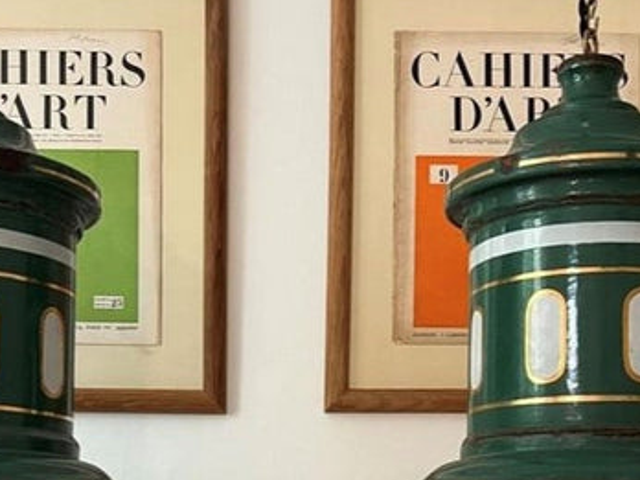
1. So how far away from us is the oak frame located at (210, 127) in this picture in metres?
2.05 m
2. So how far away from us is the framed poster located at (103, 124) in this picture in metres?
2.06 m
3. So how far away from us is pixel (445, 258) in this picture in metres?
2.06 m
4. So how far away from us is pixel (444, 81) in this picture in metres?
2.06 m
5. So how far away from us is the magazine cover located at (100, 142) in this picture in metres?
2.06 m
